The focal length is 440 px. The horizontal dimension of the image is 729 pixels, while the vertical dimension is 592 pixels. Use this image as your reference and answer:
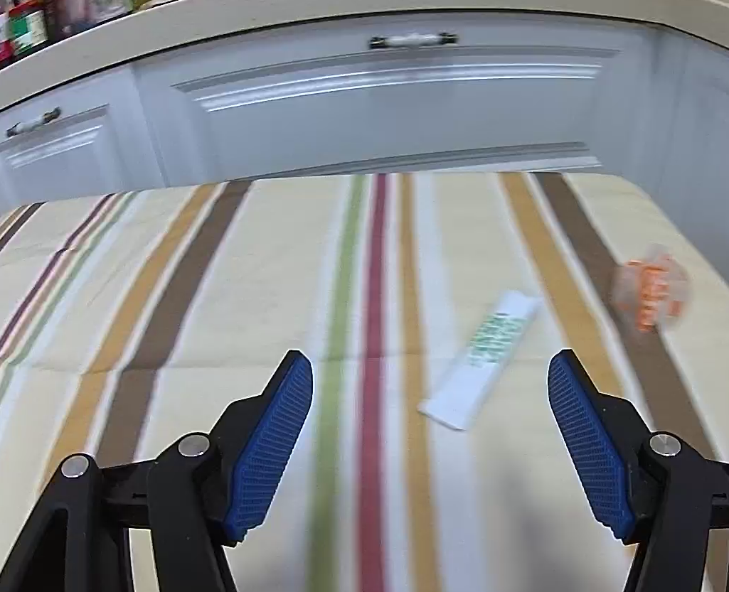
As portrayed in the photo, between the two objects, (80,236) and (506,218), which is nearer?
(506,218)

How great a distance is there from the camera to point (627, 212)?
1.000 ft

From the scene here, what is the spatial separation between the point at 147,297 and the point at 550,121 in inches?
23.90

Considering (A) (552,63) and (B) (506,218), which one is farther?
(A) (552,63)

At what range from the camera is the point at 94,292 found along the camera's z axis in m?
0.299

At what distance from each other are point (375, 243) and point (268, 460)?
22.7 cm

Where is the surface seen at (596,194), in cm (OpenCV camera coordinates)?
(19.5, -8.4, 32.7)

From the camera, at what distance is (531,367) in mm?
212

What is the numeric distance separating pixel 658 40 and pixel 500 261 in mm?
576

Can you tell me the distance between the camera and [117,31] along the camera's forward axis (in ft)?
1.443

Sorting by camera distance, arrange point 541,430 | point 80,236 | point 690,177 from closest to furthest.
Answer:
point 541,430 → point 80,236 → point 690,177

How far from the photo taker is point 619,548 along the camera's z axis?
135mm

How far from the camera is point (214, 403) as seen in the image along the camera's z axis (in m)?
0.217

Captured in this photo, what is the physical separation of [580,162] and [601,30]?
23.5cm

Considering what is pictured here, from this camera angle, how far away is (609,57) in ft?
1.718

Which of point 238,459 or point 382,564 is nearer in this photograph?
point 238,459

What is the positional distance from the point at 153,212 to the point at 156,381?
212 millimetres

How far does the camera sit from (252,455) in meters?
0.085

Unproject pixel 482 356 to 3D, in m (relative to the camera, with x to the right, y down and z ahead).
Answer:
(0.058, 0.031, 0.214)

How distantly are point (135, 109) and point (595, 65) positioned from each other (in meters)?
0.692

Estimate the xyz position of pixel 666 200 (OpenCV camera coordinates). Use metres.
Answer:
(0.505, -0.153, 0.601)

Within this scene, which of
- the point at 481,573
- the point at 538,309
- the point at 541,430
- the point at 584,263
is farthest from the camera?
the point at 584,263

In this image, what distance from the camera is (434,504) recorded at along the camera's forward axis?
0.550 feet
